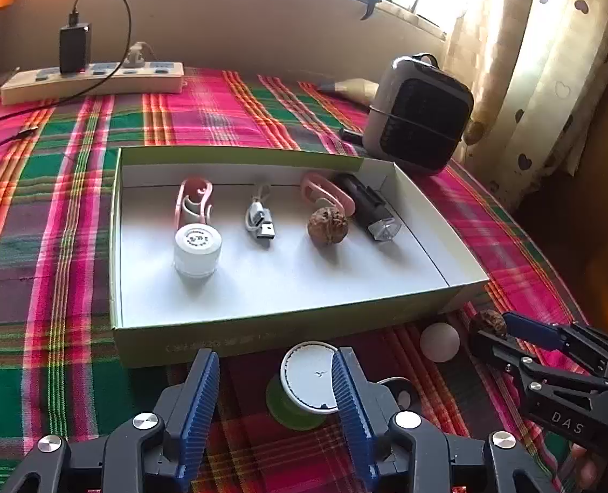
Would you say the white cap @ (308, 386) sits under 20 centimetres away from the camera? yes
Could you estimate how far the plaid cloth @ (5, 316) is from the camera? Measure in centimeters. around 12 centimetres
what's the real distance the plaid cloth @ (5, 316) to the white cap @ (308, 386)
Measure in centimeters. around 16 centimetres
